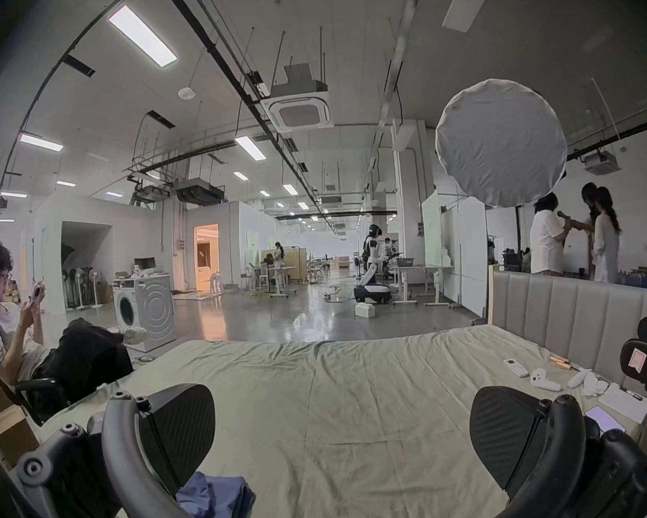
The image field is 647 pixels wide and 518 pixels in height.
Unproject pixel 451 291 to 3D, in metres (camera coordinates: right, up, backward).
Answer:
(2.375, -0.585, -3.785)

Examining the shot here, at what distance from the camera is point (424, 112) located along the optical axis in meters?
5.237

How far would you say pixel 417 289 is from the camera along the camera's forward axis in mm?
5511

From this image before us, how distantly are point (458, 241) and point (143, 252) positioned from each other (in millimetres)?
8634

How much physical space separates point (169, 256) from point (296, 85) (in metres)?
6.483

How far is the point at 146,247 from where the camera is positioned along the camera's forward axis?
20.543ft

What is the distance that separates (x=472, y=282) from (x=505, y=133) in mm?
2578

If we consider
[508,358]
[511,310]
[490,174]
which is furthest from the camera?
[490,174]

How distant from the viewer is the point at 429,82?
405.0 cm

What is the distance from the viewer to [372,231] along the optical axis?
453.0 cm

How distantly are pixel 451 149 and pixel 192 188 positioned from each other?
22.981 feet

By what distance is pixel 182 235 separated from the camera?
7146 millimetres

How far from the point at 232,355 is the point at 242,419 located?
1.785 ft

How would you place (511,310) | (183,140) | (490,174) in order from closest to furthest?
(511,310)
(490,174)
(183,140)

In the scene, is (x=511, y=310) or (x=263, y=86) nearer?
(x=511, y=310)

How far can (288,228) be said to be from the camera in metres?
8.128

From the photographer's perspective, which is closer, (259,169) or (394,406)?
(394,406)

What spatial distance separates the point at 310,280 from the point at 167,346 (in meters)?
5.430

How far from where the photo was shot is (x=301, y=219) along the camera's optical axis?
26.255ft

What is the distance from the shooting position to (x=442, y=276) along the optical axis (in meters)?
4.334

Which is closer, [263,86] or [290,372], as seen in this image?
[290,372]

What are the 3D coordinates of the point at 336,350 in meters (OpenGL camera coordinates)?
(0.060, -0.457, -1.080)

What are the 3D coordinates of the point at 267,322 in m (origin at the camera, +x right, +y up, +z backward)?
(-0.914, -1.015, -3.553)
